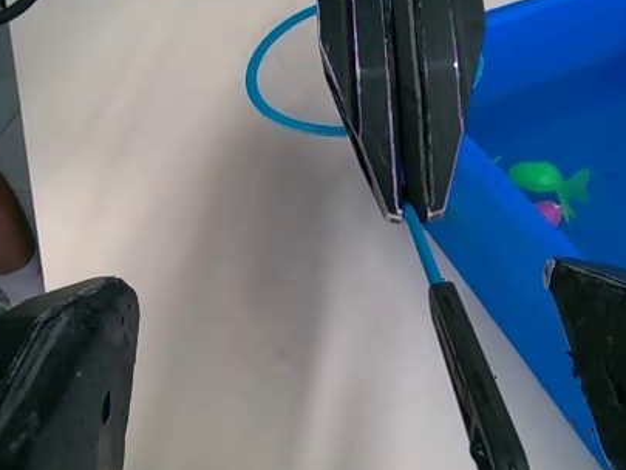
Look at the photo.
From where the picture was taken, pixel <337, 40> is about 13.0 centimeters away.
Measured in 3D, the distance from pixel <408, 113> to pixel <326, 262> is 19.0 centimeters.
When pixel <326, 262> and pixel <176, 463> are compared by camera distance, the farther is pixel <326, 262>.
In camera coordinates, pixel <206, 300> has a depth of 30.3 centimeters.
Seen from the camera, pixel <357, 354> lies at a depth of 27.7 centimeters.
